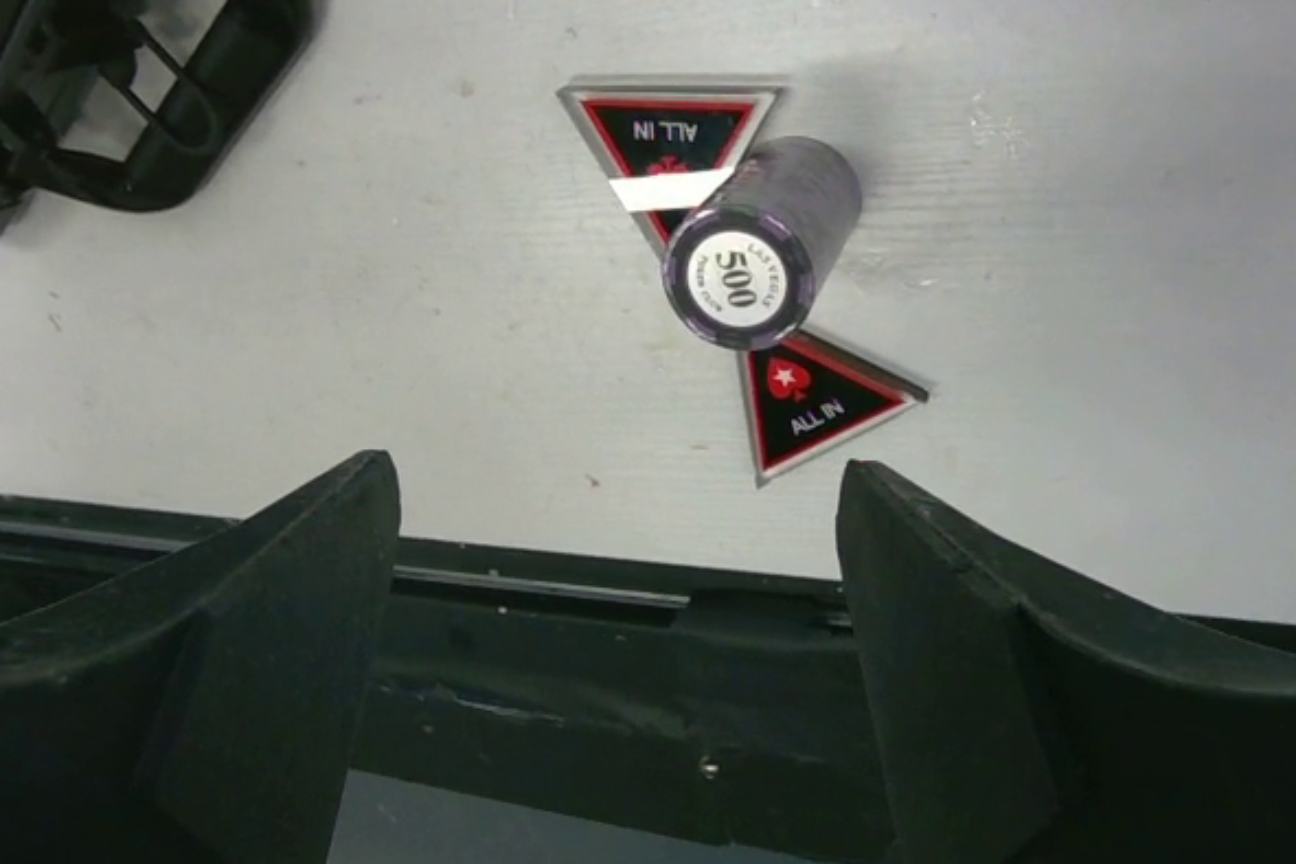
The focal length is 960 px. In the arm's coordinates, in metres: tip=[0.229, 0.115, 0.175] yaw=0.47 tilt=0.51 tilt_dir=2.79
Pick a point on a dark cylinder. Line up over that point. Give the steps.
Dark cylinder: pixel (753, 251)
Where the gripper would land: (769, 239)
Error right in the image ≈ -0.004 m
Error up in the image ≈ -0.004 m
Image right, in the arm's axes = (cos(yaw), sin(yaw)) = (cos(0.47), sin(0.47)) = (0.892, 0.453)
Image up, in the arm's axes = (-sin(yaw), cos(yaw)) = (-0.453, 0.892)
Move = error right * image right + error up * image up = -0.004 * (0.892, 0.453) + (-0.004) * (-0.453, 0.892) = (-0.002, -0.005) m
Target = tip + move = (0.229, 0.115) + (-0.002, -0.005) = (0.227, 0.110) m
Length of the move = sqrt((-0.002)^2 + (-0.005)^2) = 0.005 m
Lined up before the move (within 0.02 m)? 0.005 < 0.02, so yes
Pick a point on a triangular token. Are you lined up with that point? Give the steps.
Triangular token: pixel (663, 123)
Where the gripper would land: (769, 239)
Error right in the image ≈ -0.049 m
Error up in the image ≈ 0.008 m
Image right, in the arm's axes = (cos(yaw), sin(yaw)) = (cos(0.47), sin(0.47)) = (0.892, 0.453)
Image up, in the arm's axes = (-sin(yaw), cos(yaw)) = (-0.453, 0.892)
Move = error right * image right + error up * image up = -0.049 * (0.892, 0.453) + 0.008 * (-0.453, 0.892) = (-0.047, -0.015) m
Target = tip + move = (0.229, 0.115) + (-0.047, -0.015) = (0.182, 0.100) m
Length of the move = sqrt((-0.047)^2 + (-0.015)^2) = 0.049 m
Lined up (within 0.02 m)? 0.049 >= 0.02, so no
